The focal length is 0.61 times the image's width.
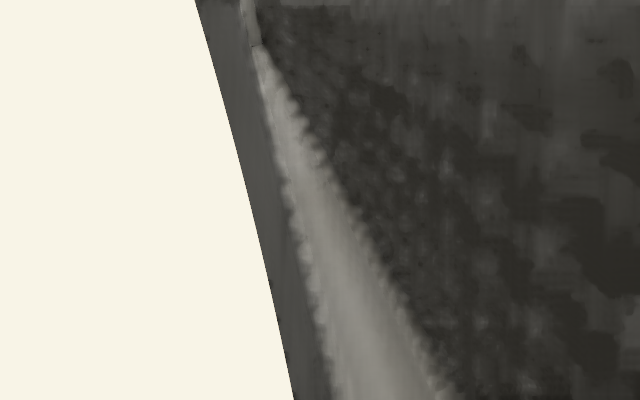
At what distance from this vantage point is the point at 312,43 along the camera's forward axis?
569 millimetres

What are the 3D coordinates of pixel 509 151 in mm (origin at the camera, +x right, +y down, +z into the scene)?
(74, -19, 153)

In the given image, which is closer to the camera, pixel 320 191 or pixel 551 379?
pixel 551 379

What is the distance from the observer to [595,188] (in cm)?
11.5

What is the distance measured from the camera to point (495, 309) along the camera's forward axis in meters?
0.198

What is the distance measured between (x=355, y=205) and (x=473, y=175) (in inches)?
13.90

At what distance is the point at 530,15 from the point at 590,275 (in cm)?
8.5

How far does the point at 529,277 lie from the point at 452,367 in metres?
0.158

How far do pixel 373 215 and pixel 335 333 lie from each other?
13.4 cm

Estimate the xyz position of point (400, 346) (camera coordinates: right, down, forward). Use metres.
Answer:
(0.071, 0.130, 0.350)

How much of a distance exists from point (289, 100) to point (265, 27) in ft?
2.680

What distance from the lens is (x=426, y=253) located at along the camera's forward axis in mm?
285

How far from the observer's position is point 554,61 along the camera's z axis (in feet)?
0.391

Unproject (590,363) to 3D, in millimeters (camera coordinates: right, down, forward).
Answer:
(94, 57, 136)

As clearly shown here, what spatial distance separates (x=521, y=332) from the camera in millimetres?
178

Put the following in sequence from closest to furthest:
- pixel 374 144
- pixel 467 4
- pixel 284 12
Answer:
pixel 467 4
pixel 374 144
pixel 284 12

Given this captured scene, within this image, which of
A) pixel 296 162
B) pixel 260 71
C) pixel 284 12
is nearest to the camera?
pixel 296 162

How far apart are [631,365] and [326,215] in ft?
1.497

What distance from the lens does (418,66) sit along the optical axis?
219 mm

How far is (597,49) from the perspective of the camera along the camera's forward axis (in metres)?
0.103

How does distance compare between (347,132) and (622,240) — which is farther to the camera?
(347,132)

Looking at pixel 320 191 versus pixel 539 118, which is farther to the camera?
pixel 320 191

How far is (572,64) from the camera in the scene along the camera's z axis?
0.113 metres
